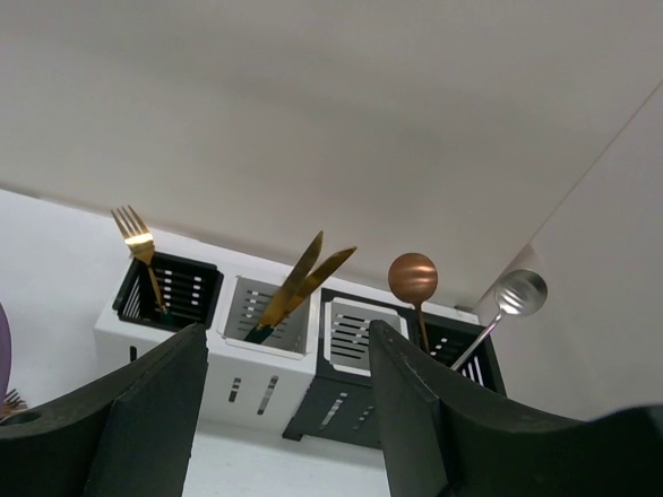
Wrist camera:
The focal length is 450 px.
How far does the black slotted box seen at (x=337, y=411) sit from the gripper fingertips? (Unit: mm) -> 295mm
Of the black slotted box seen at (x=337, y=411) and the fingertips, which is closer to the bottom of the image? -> The black slotted box seen at (x=337, y=411)
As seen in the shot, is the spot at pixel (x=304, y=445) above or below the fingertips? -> Below
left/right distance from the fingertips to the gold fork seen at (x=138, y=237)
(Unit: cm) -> 14.5cm left
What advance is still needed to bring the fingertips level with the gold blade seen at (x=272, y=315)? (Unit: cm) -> 16.8cm
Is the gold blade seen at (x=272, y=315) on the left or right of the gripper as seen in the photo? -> Left
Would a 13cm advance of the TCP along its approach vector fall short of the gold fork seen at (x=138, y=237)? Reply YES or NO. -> YES
